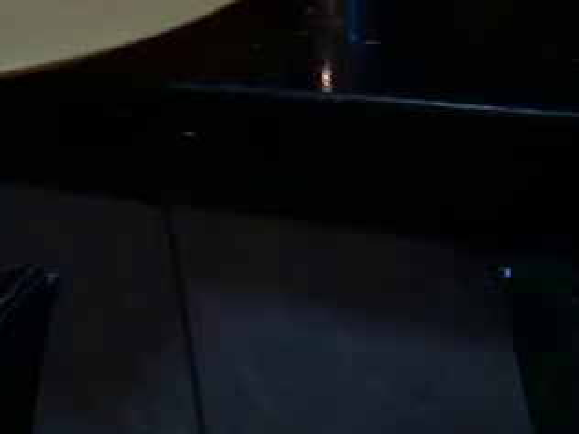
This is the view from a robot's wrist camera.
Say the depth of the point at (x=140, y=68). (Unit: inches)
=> 10.1 in
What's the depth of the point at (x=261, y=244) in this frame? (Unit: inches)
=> 11.4 in
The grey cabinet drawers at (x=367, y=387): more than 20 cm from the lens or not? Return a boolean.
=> True
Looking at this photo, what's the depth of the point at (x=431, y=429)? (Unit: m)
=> 0.320 m
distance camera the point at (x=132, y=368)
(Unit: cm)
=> 36.0 cm
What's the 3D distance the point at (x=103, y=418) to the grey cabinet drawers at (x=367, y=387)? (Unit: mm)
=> 154 mm
